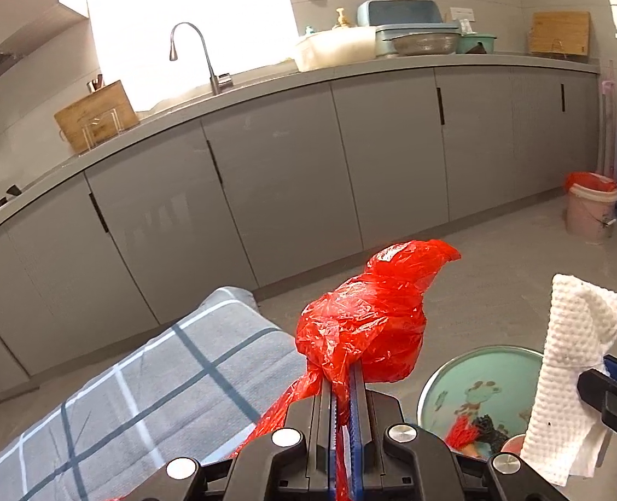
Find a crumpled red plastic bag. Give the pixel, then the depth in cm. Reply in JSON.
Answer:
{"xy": [367, 315], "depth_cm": 12.0}

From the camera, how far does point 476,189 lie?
1.315m

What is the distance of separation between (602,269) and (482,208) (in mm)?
608

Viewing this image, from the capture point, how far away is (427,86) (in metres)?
1.073

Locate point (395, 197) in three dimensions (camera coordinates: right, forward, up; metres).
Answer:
(0.323, 1.239, 0.203)

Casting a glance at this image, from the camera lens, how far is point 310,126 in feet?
3.456

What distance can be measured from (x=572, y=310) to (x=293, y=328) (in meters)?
1.052

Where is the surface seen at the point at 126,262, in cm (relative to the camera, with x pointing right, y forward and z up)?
(-64.7, 107.4, -2.7)

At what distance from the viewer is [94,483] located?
0.758ft

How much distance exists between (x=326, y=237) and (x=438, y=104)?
2.170ft

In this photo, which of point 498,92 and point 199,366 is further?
point 498,92

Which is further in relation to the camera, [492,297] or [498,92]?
[498,92]

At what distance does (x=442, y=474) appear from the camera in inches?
2.20

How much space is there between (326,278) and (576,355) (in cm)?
121.1

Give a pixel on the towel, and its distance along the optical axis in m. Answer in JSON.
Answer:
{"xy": [570, 365], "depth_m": 0.118}

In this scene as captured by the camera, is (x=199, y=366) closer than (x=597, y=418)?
No

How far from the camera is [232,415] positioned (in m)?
0.289

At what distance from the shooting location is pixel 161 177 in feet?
3.270

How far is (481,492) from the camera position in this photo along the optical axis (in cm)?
5.3
